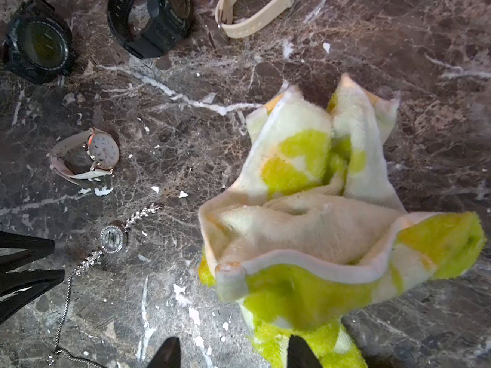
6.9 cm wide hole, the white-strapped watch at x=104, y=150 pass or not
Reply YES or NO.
YES
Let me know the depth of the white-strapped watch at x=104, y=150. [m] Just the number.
0.229
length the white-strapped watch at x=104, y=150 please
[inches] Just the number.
2.7
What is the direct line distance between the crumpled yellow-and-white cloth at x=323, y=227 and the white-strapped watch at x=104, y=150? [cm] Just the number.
19.9
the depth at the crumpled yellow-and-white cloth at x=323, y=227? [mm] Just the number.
129
